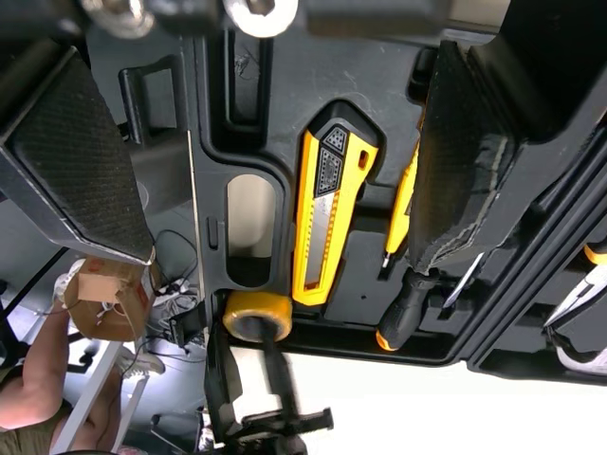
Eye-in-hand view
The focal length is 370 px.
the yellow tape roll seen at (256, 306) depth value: 9 inches
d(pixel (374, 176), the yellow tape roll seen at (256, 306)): 4 inches
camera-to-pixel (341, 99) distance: 6 inches
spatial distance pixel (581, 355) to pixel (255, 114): 11 inches
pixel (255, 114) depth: 7 inches
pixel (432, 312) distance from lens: 10 inches
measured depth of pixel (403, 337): 10 inches
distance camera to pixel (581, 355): 11 inches
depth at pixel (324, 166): 7 inches
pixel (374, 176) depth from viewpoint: 7 inches
